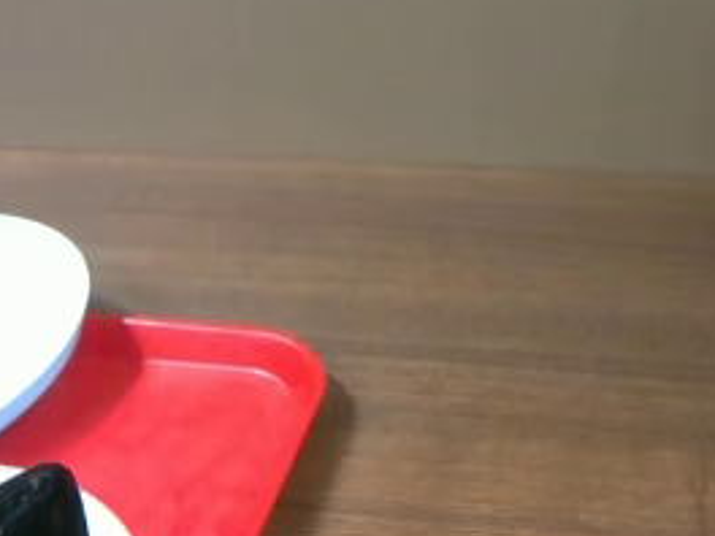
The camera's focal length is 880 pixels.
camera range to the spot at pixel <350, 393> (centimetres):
40.9
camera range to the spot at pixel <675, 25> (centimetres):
53.3
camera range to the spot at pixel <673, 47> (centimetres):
54.1
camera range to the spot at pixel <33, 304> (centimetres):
45.4
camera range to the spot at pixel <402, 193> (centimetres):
58.3
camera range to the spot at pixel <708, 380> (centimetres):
39.4
